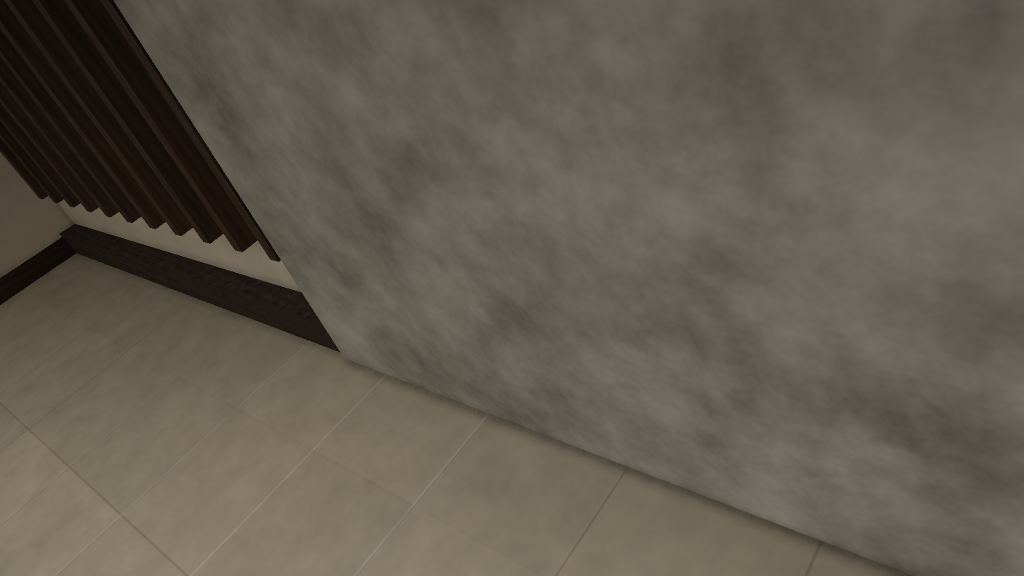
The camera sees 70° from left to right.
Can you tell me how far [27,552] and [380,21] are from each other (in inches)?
106.93

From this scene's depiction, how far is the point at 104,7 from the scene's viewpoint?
2719 mm

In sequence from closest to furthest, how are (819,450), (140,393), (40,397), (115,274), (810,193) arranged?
1. (810,193)
2. (819,450)
3. (140,393)
4. (40,397)
5. (115,274)

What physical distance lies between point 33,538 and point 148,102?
185.6 centimetres

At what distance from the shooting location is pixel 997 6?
89.4 centimetres

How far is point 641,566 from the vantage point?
6.638 feet

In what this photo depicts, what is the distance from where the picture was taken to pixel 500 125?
1592 millimetres

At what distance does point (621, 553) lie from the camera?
2074 millimetres

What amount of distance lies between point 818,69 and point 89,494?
327.6cm

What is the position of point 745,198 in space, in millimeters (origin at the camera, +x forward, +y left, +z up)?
(1319, -424, 162)

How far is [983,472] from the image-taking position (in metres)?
1.403

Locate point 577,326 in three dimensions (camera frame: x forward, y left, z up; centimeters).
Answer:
(193.0, -17.4, -10.2)

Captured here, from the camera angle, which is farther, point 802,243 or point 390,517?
point 390,517

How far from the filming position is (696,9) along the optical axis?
3.729 feet

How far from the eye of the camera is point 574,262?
175.5 centimetres

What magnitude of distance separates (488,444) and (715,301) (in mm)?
1264

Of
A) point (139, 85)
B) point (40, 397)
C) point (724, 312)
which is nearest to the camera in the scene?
point (724, 312)

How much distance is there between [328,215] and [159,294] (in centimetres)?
257.7

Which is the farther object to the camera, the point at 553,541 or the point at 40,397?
the point at 40,397

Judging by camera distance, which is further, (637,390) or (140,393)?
(140,393)

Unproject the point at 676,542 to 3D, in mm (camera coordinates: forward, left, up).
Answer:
(2045, -463, -716)

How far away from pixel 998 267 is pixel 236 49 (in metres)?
1.907

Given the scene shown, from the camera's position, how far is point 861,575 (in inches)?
71.31
